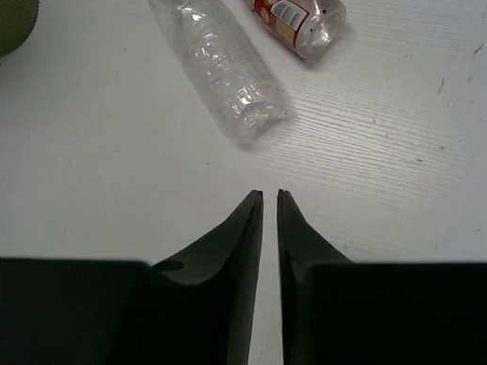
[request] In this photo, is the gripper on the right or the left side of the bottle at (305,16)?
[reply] Left
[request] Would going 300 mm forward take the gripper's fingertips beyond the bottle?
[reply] Yes
